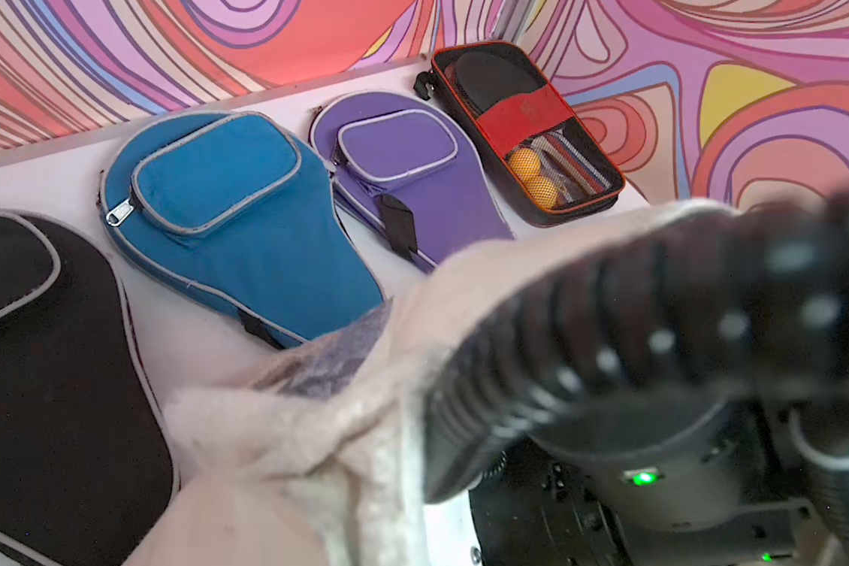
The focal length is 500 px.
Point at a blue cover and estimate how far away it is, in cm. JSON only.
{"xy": [216, 193], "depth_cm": 43.7}
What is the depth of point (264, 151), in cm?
47.0
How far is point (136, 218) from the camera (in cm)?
42.4
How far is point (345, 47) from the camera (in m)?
0.643
